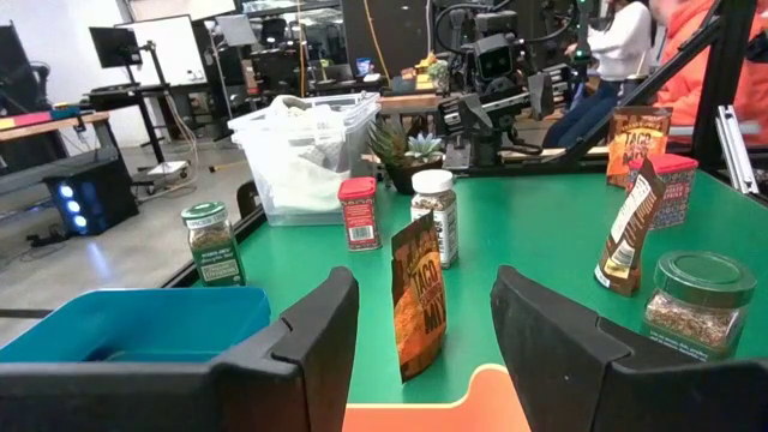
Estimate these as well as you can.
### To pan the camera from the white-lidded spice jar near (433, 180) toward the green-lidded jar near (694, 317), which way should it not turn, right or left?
Left.

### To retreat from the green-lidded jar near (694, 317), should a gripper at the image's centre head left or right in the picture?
Left.

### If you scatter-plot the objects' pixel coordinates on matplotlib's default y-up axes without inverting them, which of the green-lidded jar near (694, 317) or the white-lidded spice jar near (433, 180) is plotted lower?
The white-lidded spice jar.

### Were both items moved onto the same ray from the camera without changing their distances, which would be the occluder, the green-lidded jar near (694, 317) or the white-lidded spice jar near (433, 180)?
The green-lidded jar.

